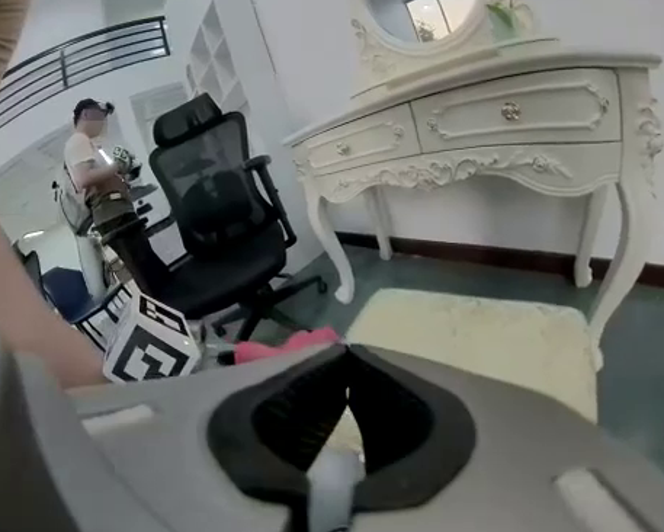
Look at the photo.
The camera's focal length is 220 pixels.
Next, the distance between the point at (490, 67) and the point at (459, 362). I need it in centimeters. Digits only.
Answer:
46.5
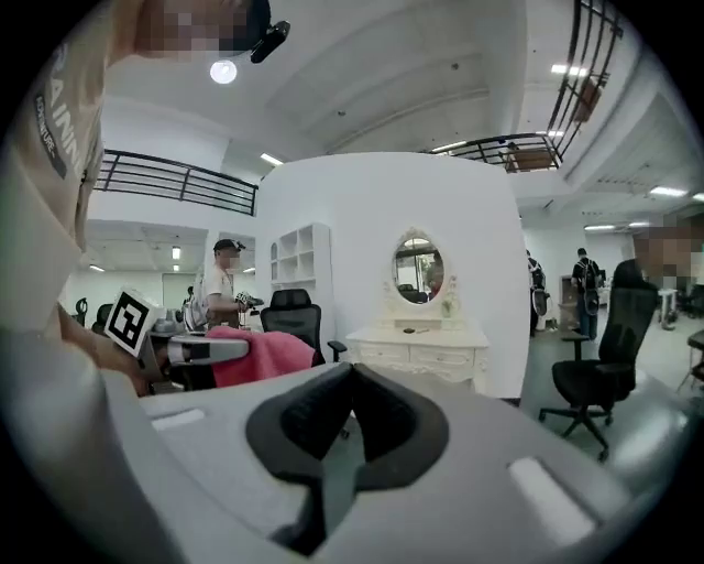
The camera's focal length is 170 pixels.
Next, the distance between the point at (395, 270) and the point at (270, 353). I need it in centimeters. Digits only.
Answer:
144.2
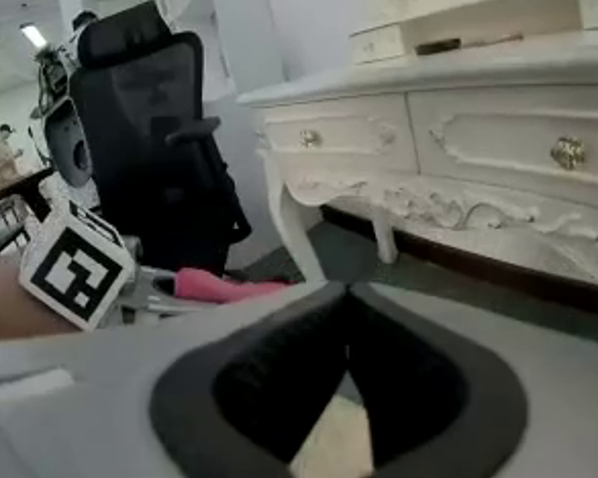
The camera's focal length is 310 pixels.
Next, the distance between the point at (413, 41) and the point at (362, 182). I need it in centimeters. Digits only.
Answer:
36.8
